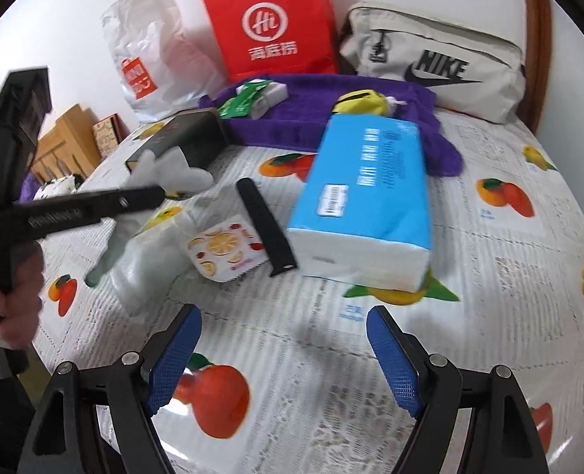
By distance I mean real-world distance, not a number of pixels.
I want to know how far the point at 307,25 is from the point at 392,238. Reply in plain English.
=> Straight-line distance, the point at 307,25 to the point at 392,238: 0.431 m.
Pick the farther one: the point at 307,25 or the point at 89,260. Answer in a sentence.
=> Of the point at 307,25 and the point at 89,260, the one sitting further away is the point at 307,25.
How far apart, point to point, are the point at 229,303 and the point at 227,201? Answer in a sentence.
=> The point at 229,303 and the point at 227,201 sit about 0.119 m from each other.
distance from camera to the point at 229,303? Answer in a sentence.
=> The point at 229,303 is at a depth of 0.183 m.
I need to know which is nearer the camera, the point at 438,160 or the point at 288,320. Answer in a sentence.
=> Of the point at 438,160 and the point at 288,320, the camera is closer to the point at 288,320.
